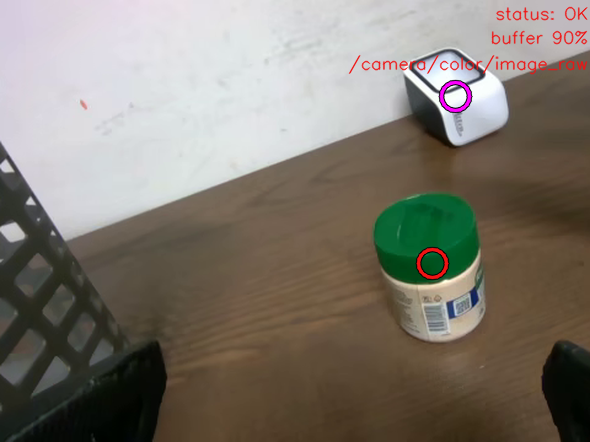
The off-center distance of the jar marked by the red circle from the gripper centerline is five centimetres to the right.
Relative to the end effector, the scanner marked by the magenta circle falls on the right.
